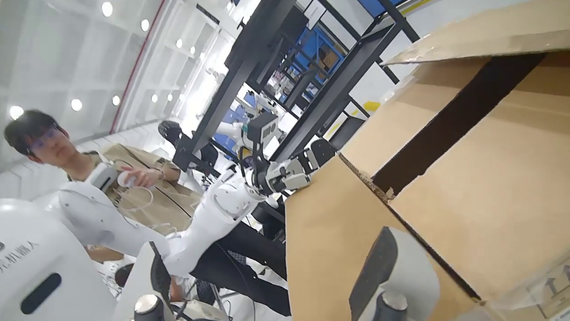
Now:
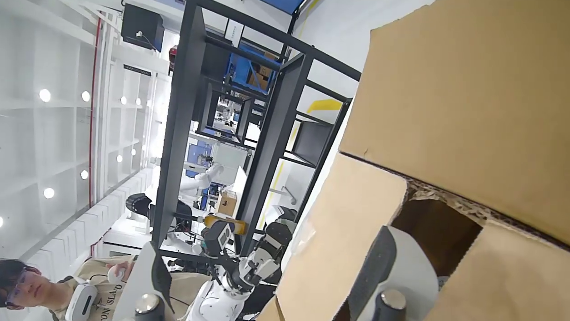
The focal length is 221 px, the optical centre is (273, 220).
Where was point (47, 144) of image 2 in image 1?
[93, 57]
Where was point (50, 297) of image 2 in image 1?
[71, 163]
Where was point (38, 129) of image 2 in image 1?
[91, 39]
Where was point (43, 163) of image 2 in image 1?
[83, 74]
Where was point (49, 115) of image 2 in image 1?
[103, 30]
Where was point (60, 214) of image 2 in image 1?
[81, 128]
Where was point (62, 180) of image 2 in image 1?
[93, 98]
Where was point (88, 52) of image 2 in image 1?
out of view
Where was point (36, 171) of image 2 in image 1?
[74, 78]
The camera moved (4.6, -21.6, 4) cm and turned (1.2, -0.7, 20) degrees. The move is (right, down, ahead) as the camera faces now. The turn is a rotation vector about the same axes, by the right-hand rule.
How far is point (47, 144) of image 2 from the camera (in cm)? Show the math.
Match in image 1: (93, 57)
Lens distortion: too large to triangulate
Depth by eye ≈ 351.6 cm
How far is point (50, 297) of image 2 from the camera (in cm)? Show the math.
Match in image 1: (71, 163)
Lens distortion: too large to triangulate
Depth by eye ≈ 82.2 cm
